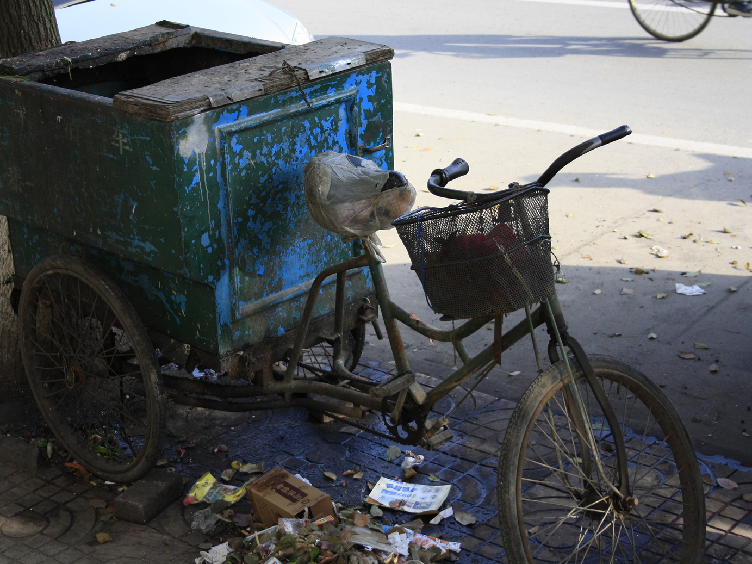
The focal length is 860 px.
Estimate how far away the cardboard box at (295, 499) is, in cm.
306.8
